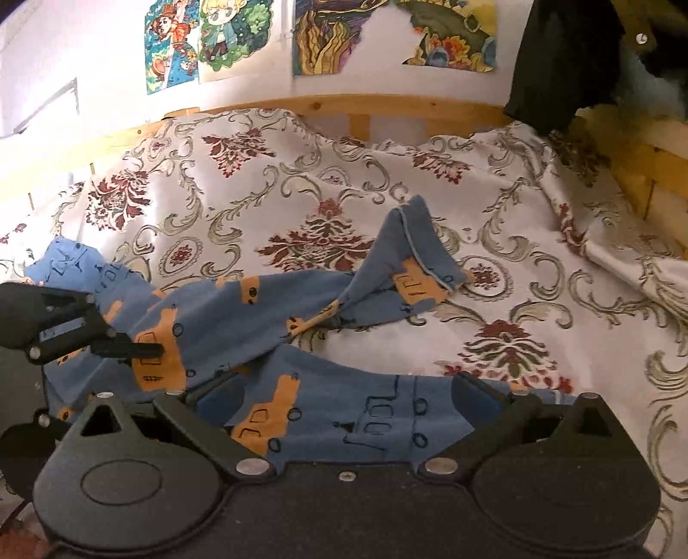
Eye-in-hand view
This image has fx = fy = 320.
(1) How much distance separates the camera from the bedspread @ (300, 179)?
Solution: roughly 48.0 cm
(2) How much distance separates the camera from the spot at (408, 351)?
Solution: roughly 24.4 cm
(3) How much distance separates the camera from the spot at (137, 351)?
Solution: roughly 19.8 cm
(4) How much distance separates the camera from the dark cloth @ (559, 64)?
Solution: roughly 31.8 cm
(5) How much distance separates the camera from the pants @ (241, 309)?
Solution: roughly 25.2 cm
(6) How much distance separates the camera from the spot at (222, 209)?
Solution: roughly 48.5 cm
